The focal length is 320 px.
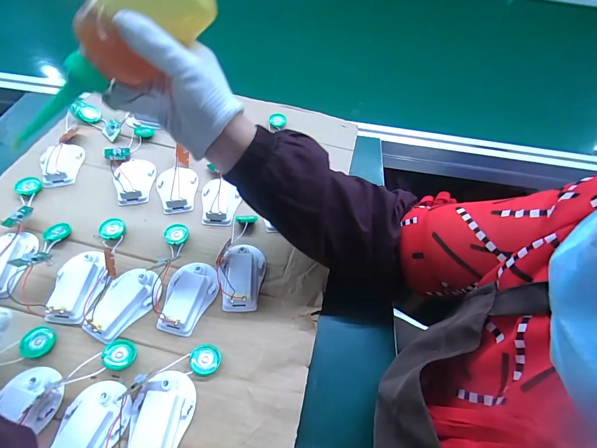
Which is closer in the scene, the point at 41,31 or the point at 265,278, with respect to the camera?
the point at 265,278

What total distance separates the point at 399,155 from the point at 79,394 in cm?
54.1

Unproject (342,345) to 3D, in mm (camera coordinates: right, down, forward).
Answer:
(46, 126, 333)

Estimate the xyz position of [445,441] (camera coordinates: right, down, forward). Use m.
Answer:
(0.100, 0.148, 0.218)

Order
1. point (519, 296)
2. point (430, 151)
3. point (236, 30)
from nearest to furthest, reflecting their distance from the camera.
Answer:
point (519, 296) → point (430, 151) → point (236, 30)

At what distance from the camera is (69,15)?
59.42 inches

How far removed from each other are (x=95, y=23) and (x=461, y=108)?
58.85 inches

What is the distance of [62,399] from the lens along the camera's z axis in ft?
0.934

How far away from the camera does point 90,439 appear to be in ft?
0.861

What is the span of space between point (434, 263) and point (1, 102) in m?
0.743

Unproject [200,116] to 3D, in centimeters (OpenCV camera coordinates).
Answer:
(-7.7, -8.4, 25.2)

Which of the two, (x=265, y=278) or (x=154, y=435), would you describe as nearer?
(x=154, y=435)

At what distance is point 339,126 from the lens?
53.7 centimetres

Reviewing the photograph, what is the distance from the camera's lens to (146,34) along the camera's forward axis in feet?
0.727

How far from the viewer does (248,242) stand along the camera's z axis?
0.397 metres

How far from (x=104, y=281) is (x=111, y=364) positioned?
90 millimetres

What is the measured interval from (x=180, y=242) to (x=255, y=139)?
172 mm

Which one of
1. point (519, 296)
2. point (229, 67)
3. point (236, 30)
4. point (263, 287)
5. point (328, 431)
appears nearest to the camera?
point (519, 296)

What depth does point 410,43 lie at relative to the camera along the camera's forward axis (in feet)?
4.036

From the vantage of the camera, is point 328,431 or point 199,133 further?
point 328,431

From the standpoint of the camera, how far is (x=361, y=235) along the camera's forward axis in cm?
31.0

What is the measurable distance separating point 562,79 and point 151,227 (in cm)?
164.0

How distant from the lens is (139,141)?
0.477 metres
